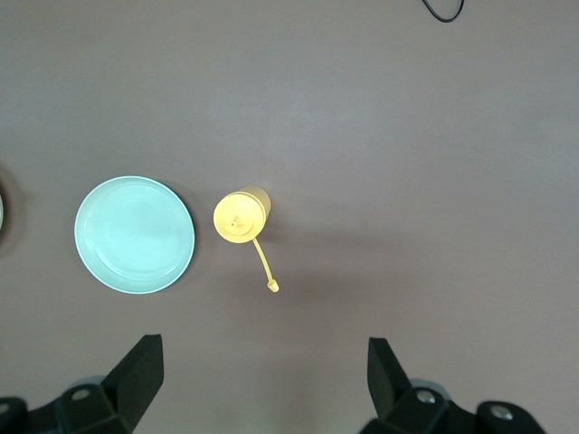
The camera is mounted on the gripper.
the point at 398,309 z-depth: 61.6cm.
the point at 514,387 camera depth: 63.4cm.
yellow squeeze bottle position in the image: 242,216
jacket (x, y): Not in view.
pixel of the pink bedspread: Can't see any pink bedspread.
